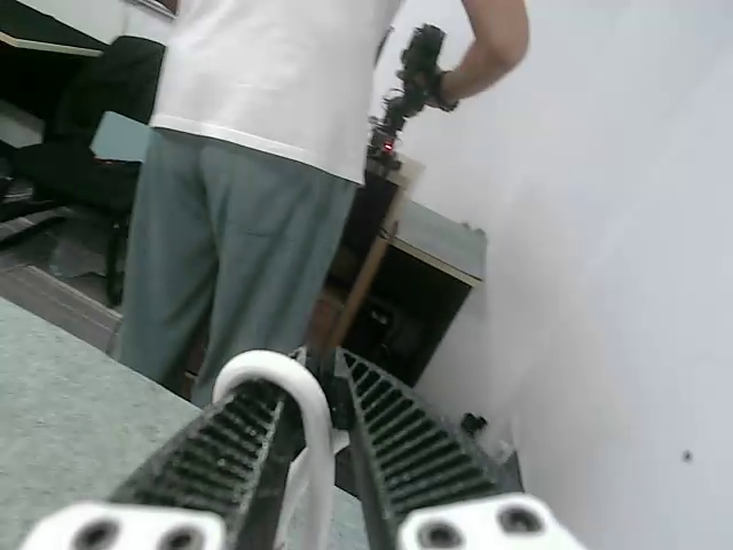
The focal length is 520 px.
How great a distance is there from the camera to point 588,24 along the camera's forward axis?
1.537 m

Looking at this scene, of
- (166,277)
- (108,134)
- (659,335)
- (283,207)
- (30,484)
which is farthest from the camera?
(108,134)

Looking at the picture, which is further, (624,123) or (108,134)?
(108,134)

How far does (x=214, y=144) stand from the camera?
2.422 feet

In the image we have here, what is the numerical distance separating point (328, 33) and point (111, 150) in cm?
129.6

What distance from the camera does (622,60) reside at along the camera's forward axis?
58.97 inches

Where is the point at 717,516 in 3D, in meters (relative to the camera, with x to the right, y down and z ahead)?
(0.502, 0.345, 0.724)

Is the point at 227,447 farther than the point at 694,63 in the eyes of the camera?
No

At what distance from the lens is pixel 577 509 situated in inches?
42.43

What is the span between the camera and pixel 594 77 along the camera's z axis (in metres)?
1.542

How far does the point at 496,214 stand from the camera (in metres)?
1.720

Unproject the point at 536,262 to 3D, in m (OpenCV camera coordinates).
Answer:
(0.559, -0.026, 1.652)

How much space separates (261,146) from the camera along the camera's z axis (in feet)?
2.363

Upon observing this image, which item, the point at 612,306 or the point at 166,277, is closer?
the point at 166,277

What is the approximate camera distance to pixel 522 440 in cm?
147.5

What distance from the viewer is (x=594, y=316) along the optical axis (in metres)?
1.366

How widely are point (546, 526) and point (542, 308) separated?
166.6 centimetres

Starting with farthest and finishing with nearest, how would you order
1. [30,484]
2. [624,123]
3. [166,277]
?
1. [624,123]
2. [166,277]
3. [30,484]

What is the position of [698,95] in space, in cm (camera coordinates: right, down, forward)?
(86.9, -45.1, 133.9)

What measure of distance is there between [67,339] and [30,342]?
0.037m

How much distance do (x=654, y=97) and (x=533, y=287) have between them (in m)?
0.629

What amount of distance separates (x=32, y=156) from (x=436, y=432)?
1.873 meters

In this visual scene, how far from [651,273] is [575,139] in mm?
553
